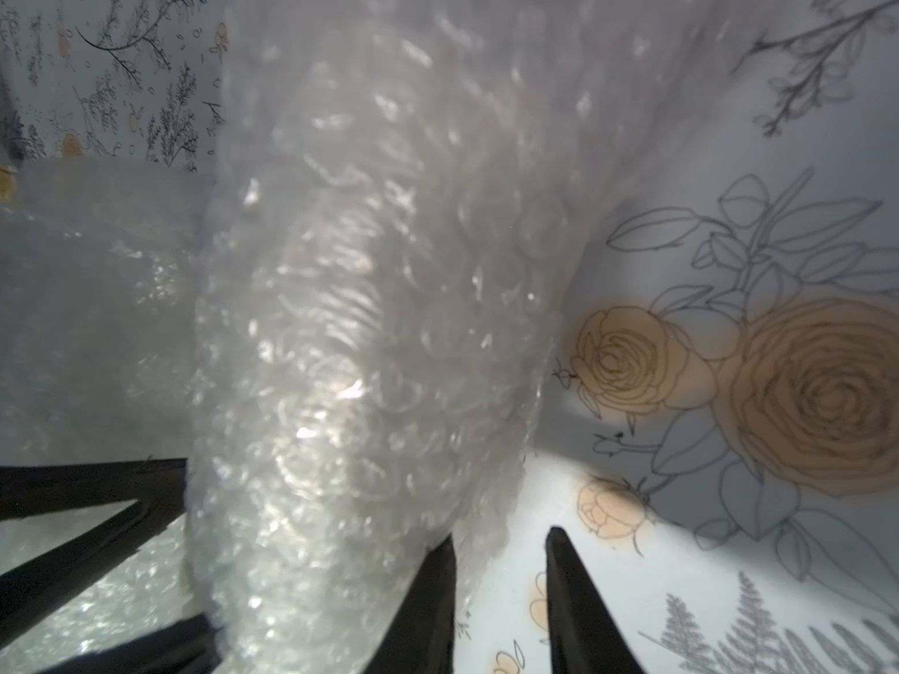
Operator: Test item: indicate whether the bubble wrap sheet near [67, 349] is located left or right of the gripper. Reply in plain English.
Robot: The bubble wrap sheet near [67, 349] is positioned to the gripper's left.
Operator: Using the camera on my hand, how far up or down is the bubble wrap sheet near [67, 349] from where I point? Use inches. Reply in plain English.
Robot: Viewed through the wrist-mounted camera, the bubble wrap sheet near [67, 349] is displaced vertically from the gripper's boresight by 1.4 inches up.
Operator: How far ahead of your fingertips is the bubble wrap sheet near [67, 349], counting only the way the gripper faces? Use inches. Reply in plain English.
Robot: Along the tool axis, the bubble wrap sheet near [67, 349] sits beyond the tool tip by 1.2 inches.
